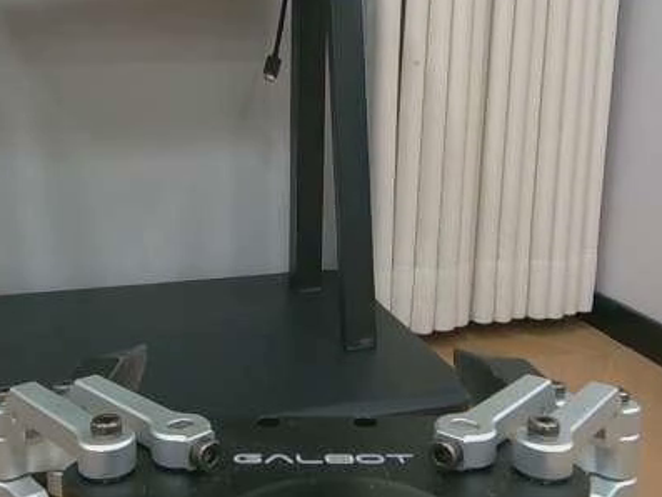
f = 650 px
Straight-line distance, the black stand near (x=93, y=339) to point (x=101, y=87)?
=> 36.9 cm
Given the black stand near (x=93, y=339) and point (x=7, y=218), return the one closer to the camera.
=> the black stand near (x=93, y=339)
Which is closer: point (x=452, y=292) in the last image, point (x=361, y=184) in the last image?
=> point (x=361, y=184) in the last image
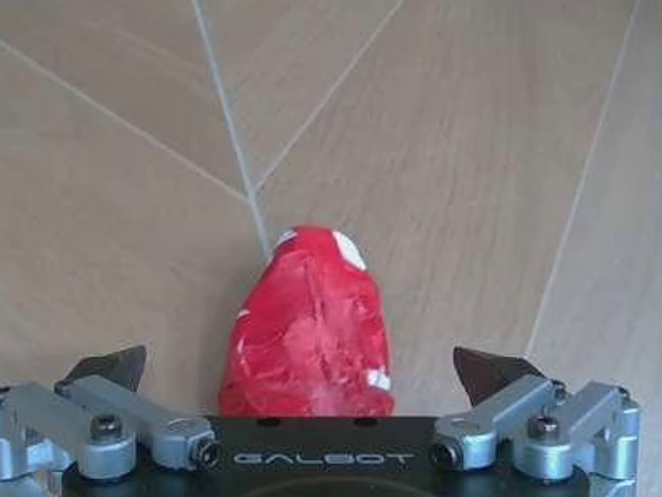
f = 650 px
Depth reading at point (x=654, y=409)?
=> 28.6 cm
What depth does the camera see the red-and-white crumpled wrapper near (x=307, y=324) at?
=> 23.5 cm
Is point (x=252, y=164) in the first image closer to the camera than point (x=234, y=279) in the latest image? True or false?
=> false
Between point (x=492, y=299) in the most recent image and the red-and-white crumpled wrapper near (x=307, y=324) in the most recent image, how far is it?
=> 8.8 cm
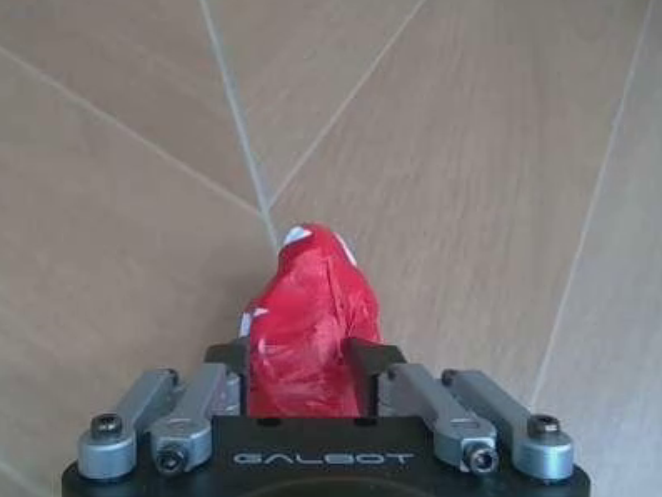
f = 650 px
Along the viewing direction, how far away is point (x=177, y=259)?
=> 23.2 cm
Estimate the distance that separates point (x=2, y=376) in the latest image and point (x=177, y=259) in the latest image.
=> 7.0 cm
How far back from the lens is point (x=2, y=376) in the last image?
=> 19.2 cm
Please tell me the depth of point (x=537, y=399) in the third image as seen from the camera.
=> 26.8 cm
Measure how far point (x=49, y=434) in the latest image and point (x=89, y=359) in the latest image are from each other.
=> 2.5 cm
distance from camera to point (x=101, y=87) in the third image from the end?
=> 91.0 cm
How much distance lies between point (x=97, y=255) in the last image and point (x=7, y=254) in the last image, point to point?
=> 2.9 cm
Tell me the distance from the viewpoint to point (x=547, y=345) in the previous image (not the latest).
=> 28.2 cm
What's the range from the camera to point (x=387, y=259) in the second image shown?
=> 27.5 cm
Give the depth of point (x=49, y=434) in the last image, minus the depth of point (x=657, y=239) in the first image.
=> -79.2 cm
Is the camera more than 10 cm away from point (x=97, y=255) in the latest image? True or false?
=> true
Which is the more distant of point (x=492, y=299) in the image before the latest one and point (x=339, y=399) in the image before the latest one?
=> point (x=492, y=299) in the image before the latest one
